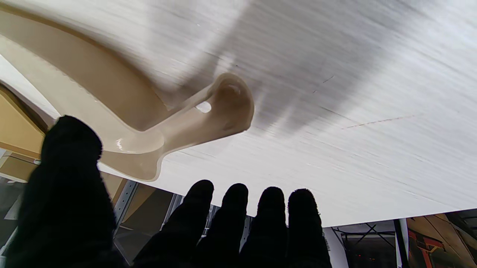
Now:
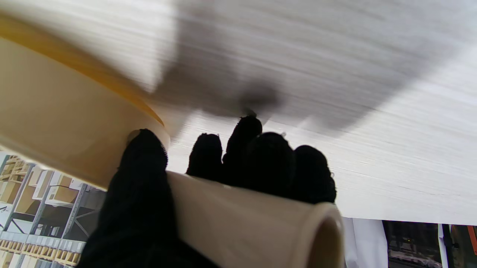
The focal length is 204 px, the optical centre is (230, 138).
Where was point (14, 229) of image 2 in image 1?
out of view
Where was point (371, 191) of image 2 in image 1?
[293, 135]
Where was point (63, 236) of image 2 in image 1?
out of view
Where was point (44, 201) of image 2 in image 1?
out of view
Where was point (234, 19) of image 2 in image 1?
out of view
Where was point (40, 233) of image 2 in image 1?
out of view
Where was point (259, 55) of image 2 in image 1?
out of view
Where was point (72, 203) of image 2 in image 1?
out of view
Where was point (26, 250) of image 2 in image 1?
out of view
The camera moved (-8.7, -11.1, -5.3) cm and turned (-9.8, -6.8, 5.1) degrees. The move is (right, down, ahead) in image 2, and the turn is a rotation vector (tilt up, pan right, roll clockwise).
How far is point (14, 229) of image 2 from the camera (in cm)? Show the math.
In image 1: out of view, so can't triangulate
Estimated depth: about 62.3 cm
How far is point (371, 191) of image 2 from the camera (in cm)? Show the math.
In image 1: (293, 135)
Lens distortion: small
Corrected for the turn = (293, 135) rotated by (9.8, 6.8, -5.1) degrees = (320, 92)
Disparity in y = 92 - 191 = -99 px
Pixels from centre = 92 - 138 = -46 px
Depth = (focal length * move down - pixels from centre * move ahead) / disparity = (204 * (-11.1) - (-46) * (-5.3)) / (-99) = (-2264.4 - 243.8) / (-99) = -2508.2 / (-99) = 25.3 cm
